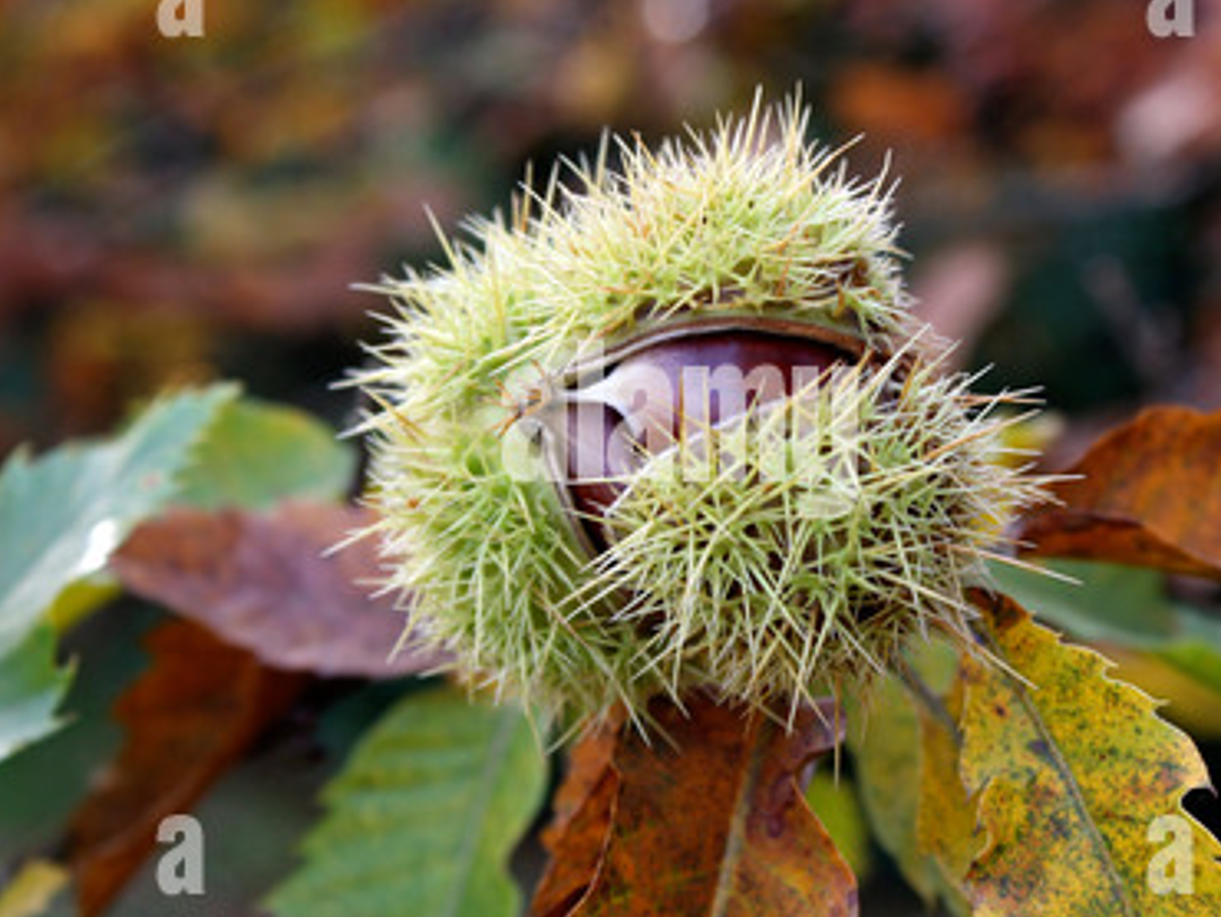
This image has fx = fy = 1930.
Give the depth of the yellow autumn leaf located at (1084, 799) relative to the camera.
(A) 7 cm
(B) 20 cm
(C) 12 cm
B
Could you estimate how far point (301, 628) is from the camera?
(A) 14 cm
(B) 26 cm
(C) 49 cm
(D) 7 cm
B
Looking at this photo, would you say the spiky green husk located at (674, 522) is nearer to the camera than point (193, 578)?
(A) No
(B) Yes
B
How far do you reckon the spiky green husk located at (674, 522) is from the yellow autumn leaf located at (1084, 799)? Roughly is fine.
5 cm.
